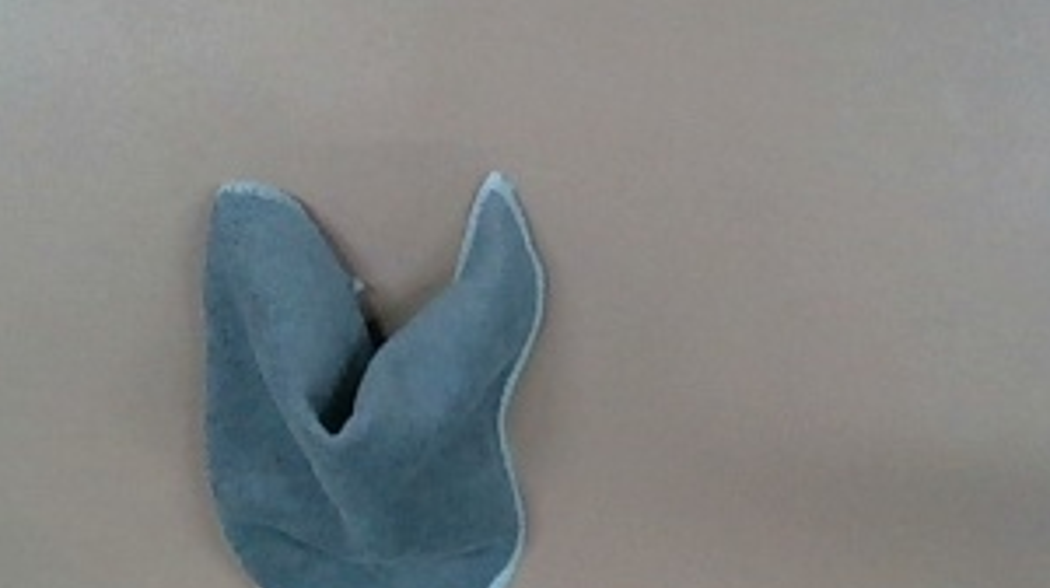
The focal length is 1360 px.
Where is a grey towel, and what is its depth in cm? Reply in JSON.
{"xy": [355, 446], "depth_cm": 46.7}
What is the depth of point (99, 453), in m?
0.561
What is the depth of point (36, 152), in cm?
54.1
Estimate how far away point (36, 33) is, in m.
0.533
